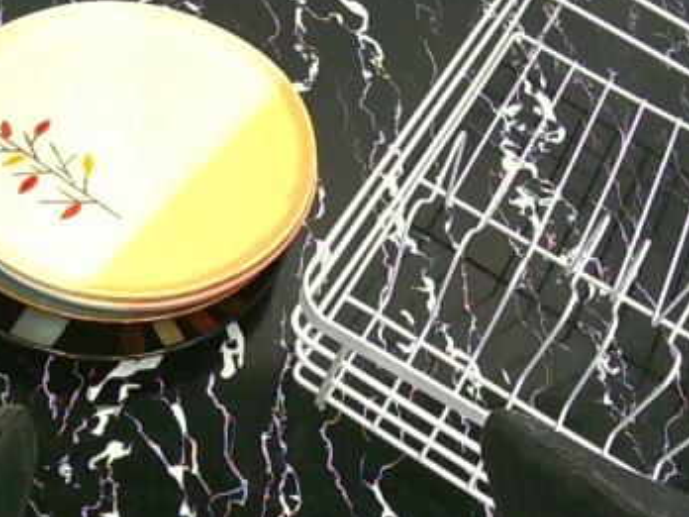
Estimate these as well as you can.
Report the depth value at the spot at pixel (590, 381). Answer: 49.0 centimeters
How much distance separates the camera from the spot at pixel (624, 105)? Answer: 64.2 centimeters
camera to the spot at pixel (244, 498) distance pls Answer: 39.0 centimeters
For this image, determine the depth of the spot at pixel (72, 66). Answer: 43.6 centimeters
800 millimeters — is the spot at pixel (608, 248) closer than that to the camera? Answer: yep
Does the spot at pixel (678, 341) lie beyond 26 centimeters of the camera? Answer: yep
